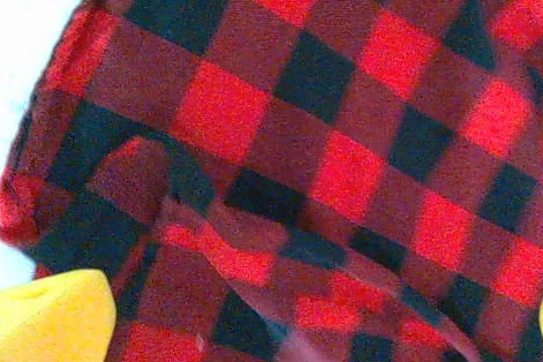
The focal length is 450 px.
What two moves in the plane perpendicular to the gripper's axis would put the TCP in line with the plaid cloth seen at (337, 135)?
Right by 0.2 inches / down by 1.6 inches.
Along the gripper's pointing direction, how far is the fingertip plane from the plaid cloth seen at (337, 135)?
6.1 inches.
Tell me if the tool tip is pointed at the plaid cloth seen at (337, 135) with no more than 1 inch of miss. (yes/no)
No.
